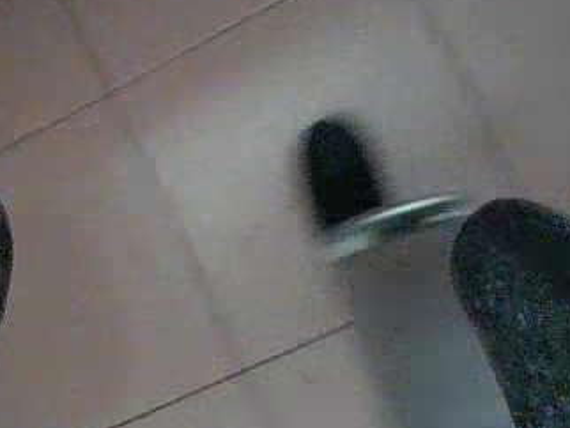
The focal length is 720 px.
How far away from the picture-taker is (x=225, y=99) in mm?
681

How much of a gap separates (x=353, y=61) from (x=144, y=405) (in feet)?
1.285

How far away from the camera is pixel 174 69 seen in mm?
681

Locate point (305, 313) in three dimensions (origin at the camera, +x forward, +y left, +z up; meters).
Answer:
(0.689, -0.018, -0.095)

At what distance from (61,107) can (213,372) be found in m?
0.303

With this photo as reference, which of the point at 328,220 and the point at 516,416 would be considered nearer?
the point at 516,416

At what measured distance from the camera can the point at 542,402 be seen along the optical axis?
0.086 metres

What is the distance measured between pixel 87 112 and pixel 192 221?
5.95 inches

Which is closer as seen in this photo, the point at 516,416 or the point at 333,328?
the point at 516,416

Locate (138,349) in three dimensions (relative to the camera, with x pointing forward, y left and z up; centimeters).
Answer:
(70.5, 14.5, -13.5)

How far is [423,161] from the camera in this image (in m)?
0.673

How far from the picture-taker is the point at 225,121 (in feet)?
2.239

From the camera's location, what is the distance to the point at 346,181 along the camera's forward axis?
653 millimetres

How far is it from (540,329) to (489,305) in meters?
0.012

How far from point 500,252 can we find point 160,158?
61.3 cm

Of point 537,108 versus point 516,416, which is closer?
point 516,416

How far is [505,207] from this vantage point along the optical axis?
0.331 ft

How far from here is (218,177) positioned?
0.687 metres

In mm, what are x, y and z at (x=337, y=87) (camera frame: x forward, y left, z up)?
(674, -48, 117)

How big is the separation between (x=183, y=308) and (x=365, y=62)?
291 millimetres

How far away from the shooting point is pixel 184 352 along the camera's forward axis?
0.702m
